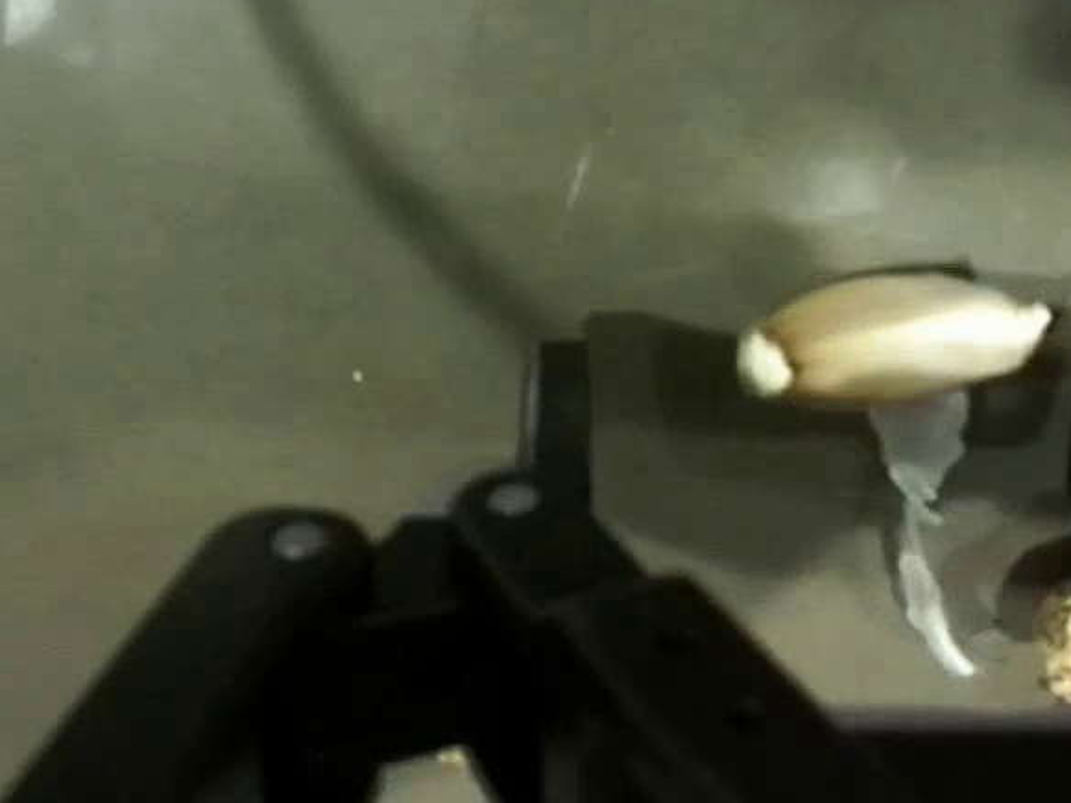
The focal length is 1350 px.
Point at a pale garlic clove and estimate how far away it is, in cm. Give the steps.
Pixel: (889, 338)
Endpoints: (739, 362), (1049, 311)
Span in pixels = √((1049 - 739)² + (362 - 311)²) = 314 px
Actual span ≈ 3.8 cm
Depth = focal length · actual span / span in pixels = 1350 · 3.8 / 314 = 16.3 cm
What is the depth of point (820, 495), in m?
0.18
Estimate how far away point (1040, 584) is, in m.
0.19
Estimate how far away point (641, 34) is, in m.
0.16
